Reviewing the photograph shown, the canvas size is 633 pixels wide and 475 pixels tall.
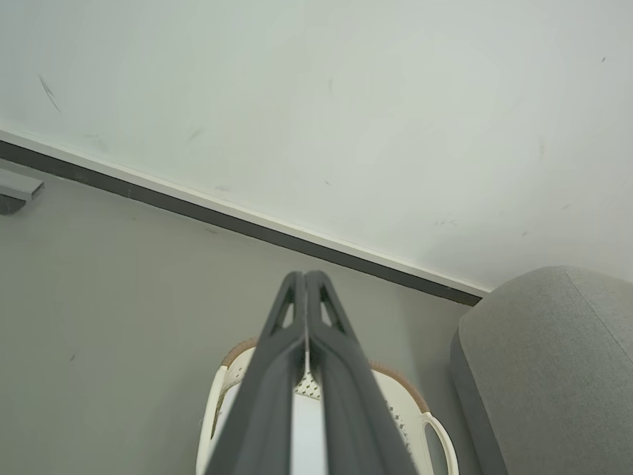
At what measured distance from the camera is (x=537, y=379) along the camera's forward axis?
0.516m

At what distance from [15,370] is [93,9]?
55.5cm

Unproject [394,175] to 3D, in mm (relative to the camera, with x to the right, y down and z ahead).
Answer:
(162, -130, 739)

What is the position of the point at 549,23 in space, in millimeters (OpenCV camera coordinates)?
(374, -343, 574)

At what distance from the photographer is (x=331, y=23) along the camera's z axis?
0.566m

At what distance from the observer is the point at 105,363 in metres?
0.480

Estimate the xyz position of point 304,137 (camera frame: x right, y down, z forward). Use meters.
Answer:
(-0.023, -0.194, 0.683)

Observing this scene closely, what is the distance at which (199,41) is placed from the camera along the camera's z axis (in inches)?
22.58

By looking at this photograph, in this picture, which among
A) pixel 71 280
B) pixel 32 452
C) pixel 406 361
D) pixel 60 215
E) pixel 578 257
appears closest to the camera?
pixel 32 452

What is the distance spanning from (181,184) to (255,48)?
31.5 centimetres

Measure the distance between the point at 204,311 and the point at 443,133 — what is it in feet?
1.840

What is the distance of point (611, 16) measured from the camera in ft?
1.861

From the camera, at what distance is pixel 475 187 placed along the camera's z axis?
2.498 ft

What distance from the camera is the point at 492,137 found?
0.693 metres

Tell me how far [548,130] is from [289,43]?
0.513m

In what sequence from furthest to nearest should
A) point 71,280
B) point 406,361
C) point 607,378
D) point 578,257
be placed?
point 578,257 → point 406,361 → point 71,280 → point 607,378

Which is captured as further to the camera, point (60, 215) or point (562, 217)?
point (562, 217)

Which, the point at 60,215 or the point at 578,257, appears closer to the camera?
the point at 60,215

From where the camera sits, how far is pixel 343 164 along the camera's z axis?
2.365 ft

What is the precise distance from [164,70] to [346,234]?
1.635ft

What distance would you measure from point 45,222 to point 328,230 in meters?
0.573

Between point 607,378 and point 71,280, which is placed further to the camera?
point 71,280

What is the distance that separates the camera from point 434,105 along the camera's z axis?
0.651 meters
